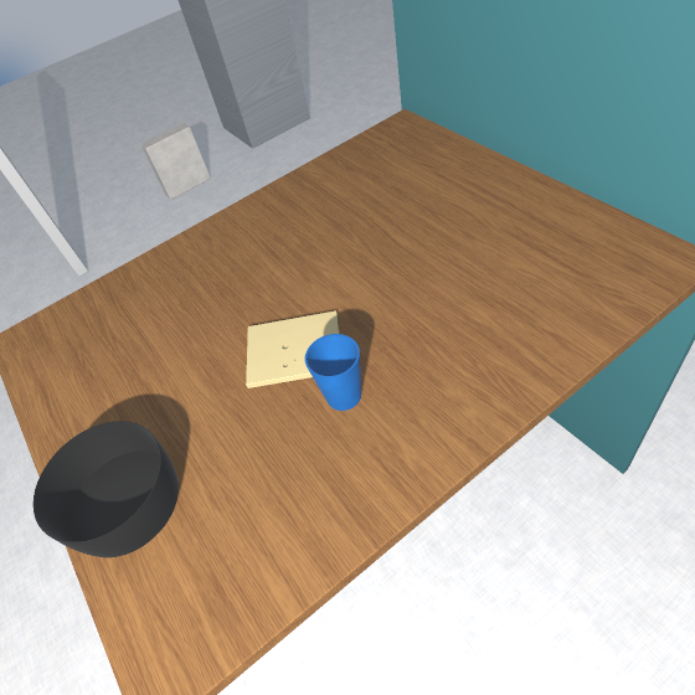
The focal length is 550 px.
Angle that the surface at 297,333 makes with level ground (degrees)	0°
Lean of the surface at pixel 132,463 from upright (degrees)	90°
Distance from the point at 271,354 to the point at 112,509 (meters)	0.332 metres
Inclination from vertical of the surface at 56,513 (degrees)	6°
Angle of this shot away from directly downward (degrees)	40°
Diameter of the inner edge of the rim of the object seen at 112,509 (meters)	0.174 metres
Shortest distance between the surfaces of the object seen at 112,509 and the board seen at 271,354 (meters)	0.161 metres
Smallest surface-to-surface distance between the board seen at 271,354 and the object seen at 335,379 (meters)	0.017 metres
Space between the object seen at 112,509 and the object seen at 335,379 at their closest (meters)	0.230 metres
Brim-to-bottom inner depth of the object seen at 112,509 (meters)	0.077 metres
